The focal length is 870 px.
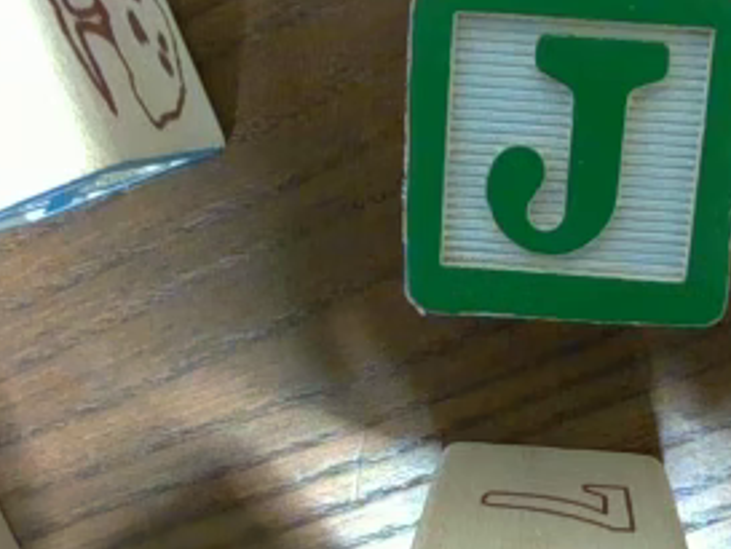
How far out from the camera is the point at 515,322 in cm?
11.2

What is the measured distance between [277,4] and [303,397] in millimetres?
50

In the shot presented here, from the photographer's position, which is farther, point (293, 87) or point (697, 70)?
point (293, 87)

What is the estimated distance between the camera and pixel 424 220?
0.264ft

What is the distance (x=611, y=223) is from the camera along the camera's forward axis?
7.7 cm

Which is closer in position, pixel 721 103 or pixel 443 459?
pixel 721 103

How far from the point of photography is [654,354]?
10.9 centimetres

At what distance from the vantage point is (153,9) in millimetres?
108

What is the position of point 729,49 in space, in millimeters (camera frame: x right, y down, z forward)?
(32, -20, 72)

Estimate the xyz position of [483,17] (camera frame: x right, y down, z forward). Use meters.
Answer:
(0.011, -0.023, 0.076)

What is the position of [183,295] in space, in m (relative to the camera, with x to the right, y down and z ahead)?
(-0.023, 0.003, 0.121)

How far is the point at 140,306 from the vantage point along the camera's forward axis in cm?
12.2

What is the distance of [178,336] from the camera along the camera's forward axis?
0.122m

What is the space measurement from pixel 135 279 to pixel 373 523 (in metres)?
0.046

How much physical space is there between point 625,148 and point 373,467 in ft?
0.205

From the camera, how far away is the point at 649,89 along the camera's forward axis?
74mm

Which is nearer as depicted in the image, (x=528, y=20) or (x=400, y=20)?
(x=528, y=20)

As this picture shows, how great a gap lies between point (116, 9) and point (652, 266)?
6.2 cm

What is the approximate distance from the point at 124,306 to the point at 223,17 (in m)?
0.040

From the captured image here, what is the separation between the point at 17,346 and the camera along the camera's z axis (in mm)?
127

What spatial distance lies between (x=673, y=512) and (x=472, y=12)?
0.198 feet
